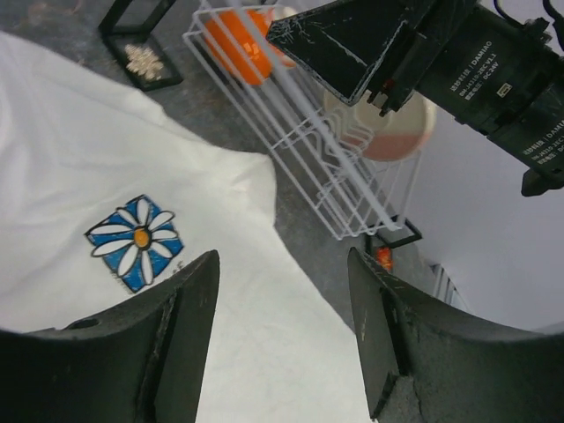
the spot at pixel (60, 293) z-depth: 259mm
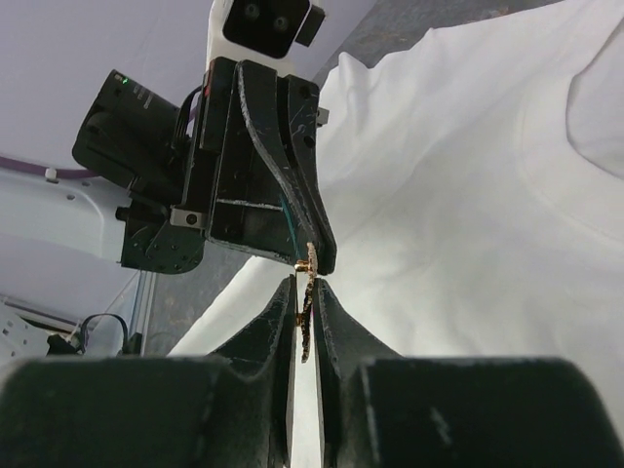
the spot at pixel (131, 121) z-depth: 250mm
